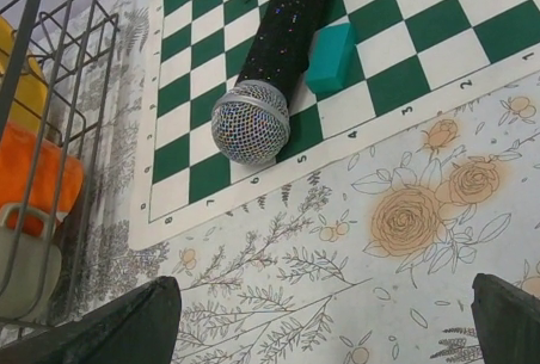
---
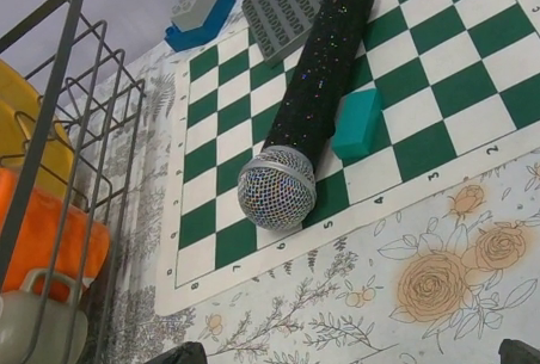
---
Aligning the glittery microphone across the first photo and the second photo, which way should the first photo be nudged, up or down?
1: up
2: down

2

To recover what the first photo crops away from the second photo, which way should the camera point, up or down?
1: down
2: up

2

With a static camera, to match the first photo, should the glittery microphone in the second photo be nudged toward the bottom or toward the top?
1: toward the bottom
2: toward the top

2

